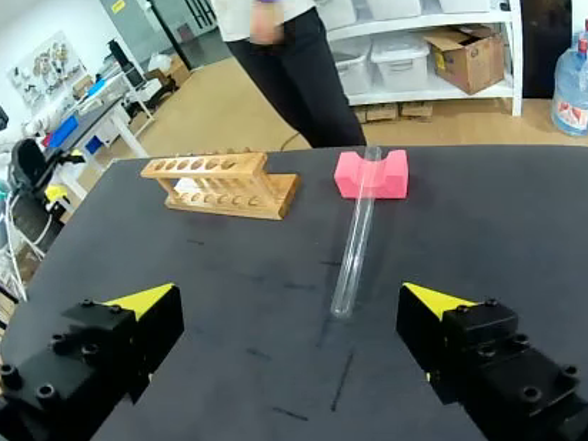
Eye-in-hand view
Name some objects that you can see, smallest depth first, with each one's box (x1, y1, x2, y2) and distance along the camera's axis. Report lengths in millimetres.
pink foam block: [334, 150, 408, 198], 321 mm
wooden test tube rack: [141, 153, 300, 220], 410 mm
white metal shelf: [327, 0, 512, 43], 1105 mm
cardboard box: [424, 27, 505, 94], 1167 mm
white plastic storage bin: [371, 34, 430, 91], 1377 mm
white metal shelf: [348, 71, 514, 107], 1410 mm
cardboard box: [400, 101, 432, 118], 1558 mm
white plastic storage bin: [333, 40, 372, 96], 1581 mm
cardboard box: [367, 103, 398, 123], 1645 mm

